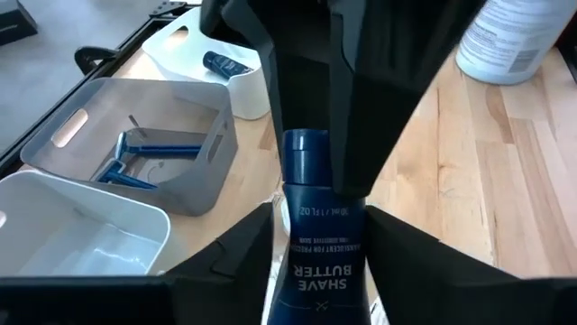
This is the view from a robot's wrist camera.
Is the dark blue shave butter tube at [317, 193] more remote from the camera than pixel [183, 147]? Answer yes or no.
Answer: no
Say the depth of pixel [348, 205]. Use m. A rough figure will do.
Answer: about 0.09 metres
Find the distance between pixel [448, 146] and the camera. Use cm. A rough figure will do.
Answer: about 35 centimetres
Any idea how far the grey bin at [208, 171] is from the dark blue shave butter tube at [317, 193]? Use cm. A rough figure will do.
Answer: about 23 centimetres
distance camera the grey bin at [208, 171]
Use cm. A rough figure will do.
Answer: about 30 centimetres
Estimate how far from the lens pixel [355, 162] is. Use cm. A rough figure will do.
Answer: about 9 centimetres
